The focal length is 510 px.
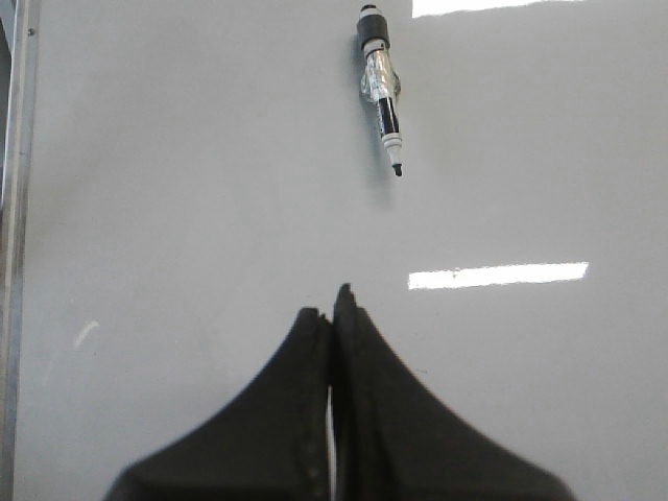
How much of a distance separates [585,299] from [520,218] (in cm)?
7.0

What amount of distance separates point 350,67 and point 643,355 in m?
0.29

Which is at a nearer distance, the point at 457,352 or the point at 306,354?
the point at 306,354

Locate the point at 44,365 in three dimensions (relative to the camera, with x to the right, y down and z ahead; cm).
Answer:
(-21.4, 10.2, 38.0)

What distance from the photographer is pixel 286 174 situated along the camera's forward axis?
1.291ft

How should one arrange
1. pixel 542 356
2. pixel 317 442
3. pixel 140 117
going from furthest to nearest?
pixel 140 117, pixel 542 356, pixel 317 442

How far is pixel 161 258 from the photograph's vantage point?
389 millimetres

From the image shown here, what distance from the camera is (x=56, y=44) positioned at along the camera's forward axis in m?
0.43

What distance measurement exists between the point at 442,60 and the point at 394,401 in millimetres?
366

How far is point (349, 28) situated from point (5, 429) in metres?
0.40

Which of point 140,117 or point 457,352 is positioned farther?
point 140,117

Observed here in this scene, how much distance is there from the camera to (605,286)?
0.36 metres

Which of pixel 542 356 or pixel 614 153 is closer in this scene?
pixel 542 356

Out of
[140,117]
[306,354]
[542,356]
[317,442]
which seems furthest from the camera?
[140,117]

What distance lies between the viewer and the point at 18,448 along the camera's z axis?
37.0 centimetres

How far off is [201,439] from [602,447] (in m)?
0.35

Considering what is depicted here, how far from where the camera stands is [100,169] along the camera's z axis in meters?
0.41

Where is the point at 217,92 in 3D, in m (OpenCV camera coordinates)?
(-0.094, -0.108, 0.412)

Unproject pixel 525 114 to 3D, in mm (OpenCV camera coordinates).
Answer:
(143, -85, 387)

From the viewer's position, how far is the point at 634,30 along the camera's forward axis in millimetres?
391

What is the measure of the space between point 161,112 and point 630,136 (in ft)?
1.18

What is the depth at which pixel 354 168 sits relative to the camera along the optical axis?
1.279ft

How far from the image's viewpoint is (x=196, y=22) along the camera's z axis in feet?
1.40
